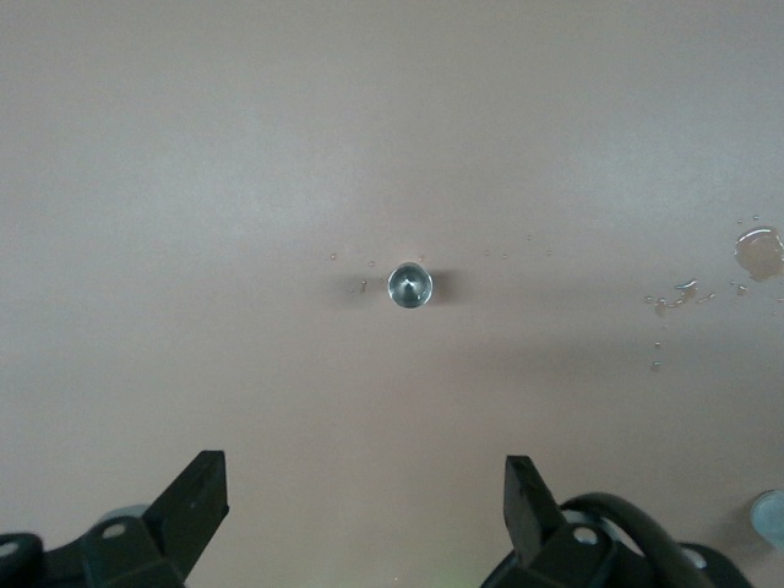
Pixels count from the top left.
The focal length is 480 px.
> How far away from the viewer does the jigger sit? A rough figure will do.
519 millimetres
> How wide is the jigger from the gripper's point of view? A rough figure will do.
48 millimetres
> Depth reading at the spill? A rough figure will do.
617 millimetres
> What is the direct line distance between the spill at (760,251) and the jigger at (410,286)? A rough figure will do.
475 millimetres
